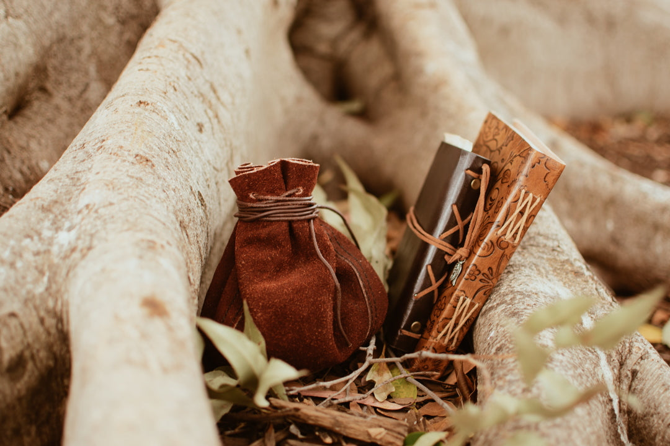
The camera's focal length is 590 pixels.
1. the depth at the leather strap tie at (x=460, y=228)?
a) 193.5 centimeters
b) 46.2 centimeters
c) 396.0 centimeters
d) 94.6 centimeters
b
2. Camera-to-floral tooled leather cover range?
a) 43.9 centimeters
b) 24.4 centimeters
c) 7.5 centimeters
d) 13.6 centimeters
a
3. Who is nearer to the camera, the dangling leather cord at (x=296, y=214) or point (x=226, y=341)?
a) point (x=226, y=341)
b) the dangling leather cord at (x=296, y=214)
a
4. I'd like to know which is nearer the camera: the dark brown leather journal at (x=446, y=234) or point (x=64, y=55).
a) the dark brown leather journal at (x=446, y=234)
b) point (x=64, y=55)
a
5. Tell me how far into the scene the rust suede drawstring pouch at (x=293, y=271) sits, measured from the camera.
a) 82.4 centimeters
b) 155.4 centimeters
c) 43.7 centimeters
c
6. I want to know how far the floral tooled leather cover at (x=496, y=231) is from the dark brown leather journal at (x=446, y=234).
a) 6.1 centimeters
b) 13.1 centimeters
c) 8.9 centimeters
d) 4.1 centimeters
d
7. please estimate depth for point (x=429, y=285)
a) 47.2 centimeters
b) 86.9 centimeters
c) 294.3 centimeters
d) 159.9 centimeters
a
